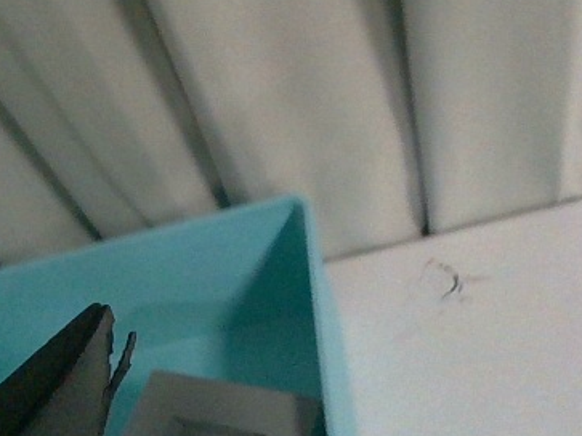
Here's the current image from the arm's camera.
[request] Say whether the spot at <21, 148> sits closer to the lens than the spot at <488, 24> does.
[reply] no
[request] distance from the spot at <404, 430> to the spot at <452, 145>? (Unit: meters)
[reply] about 0.159 m
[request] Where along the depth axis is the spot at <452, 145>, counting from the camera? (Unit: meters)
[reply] about 0.357 m
